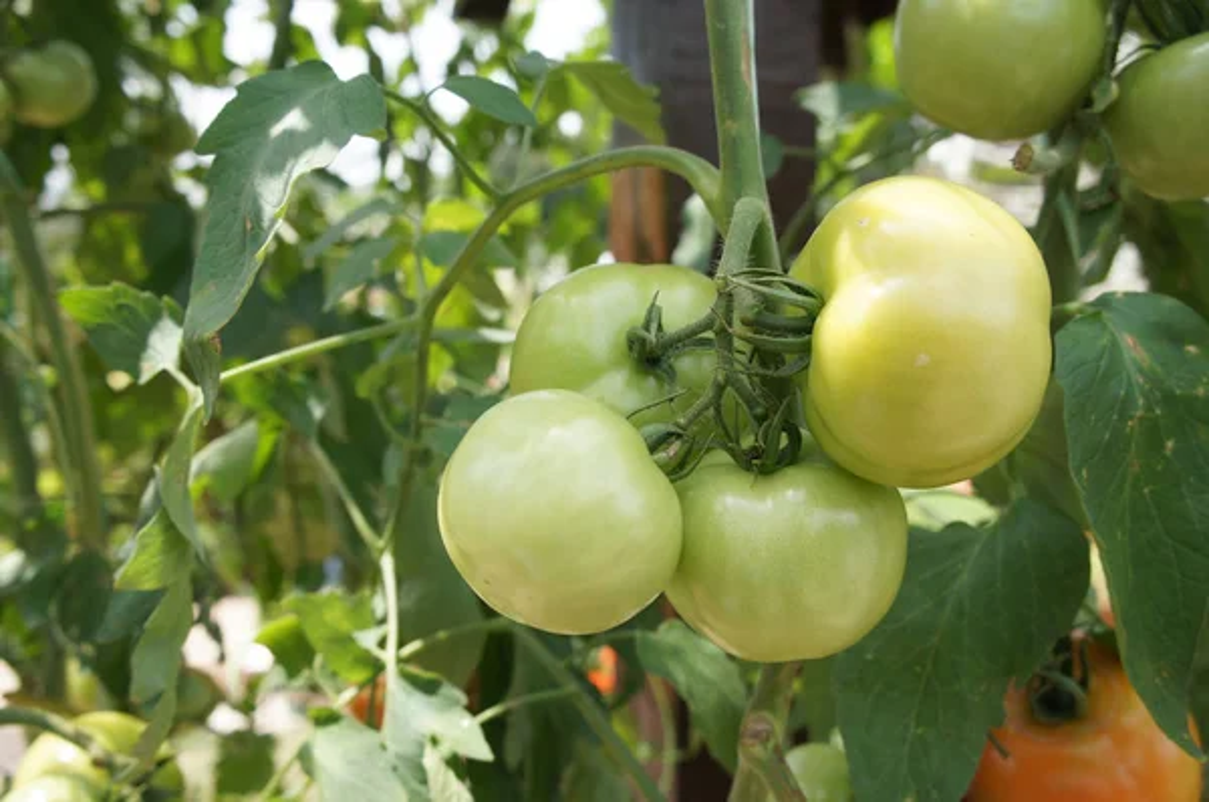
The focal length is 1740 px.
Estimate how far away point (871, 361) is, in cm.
37.9
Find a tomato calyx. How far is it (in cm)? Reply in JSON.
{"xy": [1060, 684], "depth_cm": 57.2}
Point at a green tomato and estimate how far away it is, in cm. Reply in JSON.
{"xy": [923, 331], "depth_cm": 37.7}
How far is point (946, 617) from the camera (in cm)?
50.8
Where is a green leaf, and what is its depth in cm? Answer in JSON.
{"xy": [269, 172], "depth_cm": 44.7}
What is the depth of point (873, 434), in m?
0.39
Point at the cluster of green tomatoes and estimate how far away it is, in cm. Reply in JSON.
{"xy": [730, 522], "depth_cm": 40.0}
